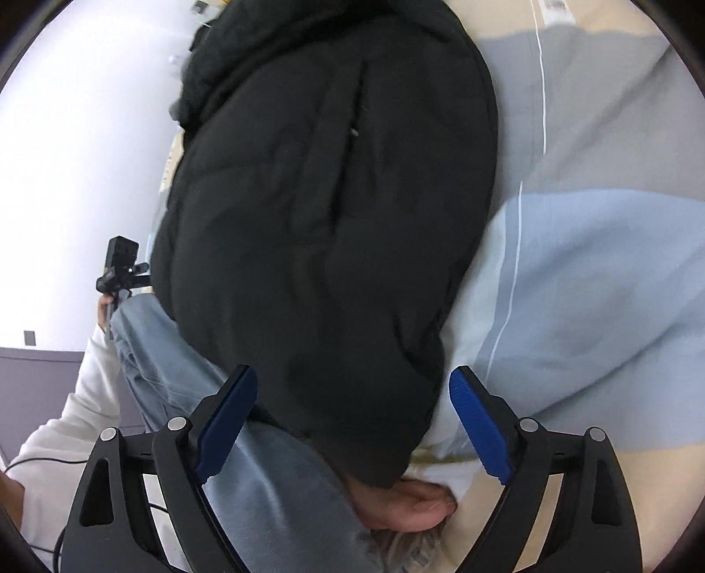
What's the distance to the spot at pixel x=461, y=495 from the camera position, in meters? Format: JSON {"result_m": 0.104}
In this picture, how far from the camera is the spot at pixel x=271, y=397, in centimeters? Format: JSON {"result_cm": 13.6}
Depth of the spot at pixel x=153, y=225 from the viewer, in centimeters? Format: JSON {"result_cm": 78.7}
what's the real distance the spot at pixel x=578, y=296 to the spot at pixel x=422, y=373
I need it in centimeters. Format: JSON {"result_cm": 7.7}
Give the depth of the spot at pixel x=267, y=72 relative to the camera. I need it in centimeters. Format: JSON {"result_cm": 17.3}
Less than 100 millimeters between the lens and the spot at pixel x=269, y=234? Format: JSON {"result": false}
